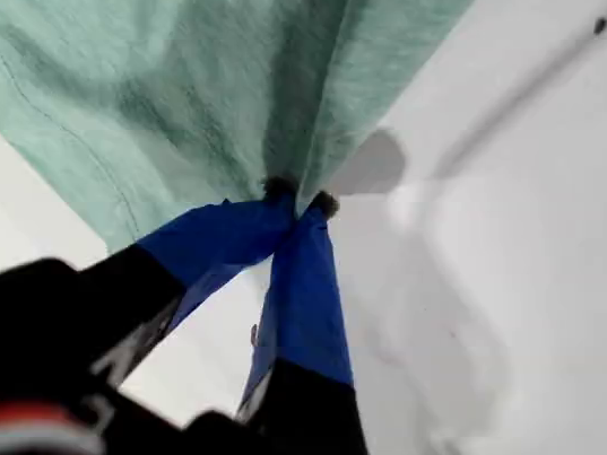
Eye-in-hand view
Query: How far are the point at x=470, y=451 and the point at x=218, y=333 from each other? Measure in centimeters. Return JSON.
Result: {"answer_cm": 10.7}
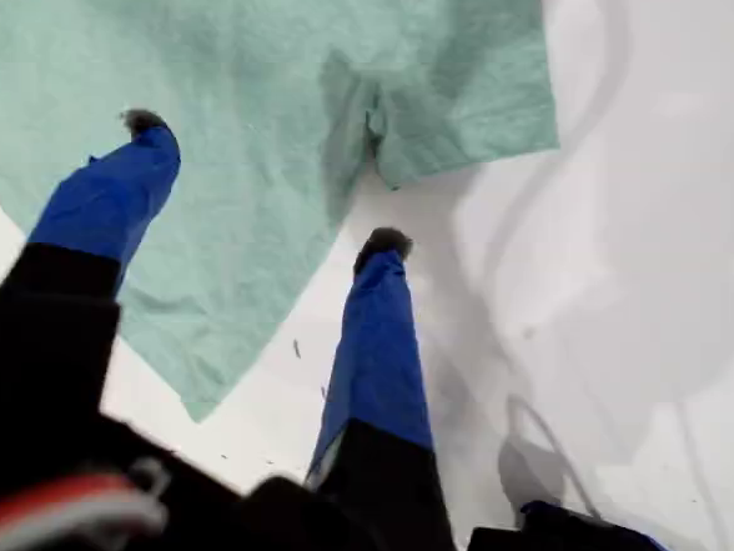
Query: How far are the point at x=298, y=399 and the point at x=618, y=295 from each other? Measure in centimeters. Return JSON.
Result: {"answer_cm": 18.9}
